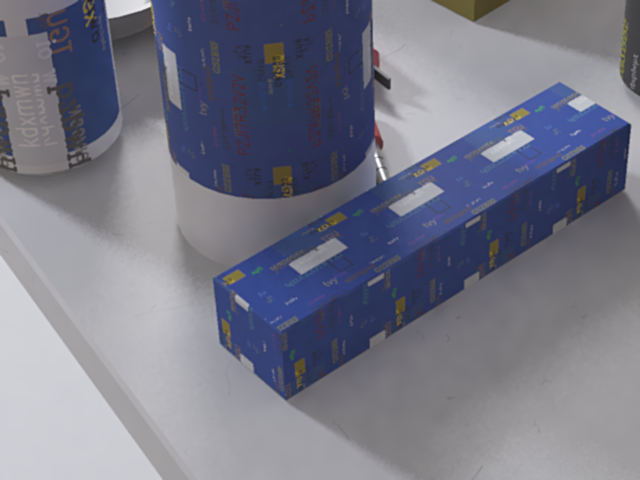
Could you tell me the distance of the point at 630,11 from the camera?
0.771 m

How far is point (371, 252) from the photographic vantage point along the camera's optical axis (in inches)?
26.08

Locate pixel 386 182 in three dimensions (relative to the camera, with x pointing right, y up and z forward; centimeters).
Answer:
(2.7, 2.4, 69.5)

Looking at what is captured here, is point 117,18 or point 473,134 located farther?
point 117,18

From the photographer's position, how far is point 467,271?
27.26 inches

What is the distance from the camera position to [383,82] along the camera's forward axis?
2.623ft

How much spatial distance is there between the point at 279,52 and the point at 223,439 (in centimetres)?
14.8

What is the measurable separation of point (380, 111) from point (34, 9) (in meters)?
0.176

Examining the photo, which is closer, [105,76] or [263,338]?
[263,338]

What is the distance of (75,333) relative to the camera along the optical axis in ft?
2.294

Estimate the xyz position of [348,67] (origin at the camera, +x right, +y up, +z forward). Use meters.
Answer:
(0.011, 0.067, 0.662)

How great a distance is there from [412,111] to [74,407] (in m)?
1.068

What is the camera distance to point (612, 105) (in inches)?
31.11

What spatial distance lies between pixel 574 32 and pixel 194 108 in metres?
0.249

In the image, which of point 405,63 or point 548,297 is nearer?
point 548,297

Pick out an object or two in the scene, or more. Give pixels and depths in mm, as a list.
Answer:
- box (419, 238): 668 mm

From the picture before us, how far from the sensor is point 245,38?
0.634 metres

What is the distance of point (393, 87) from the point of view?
0.808 meters
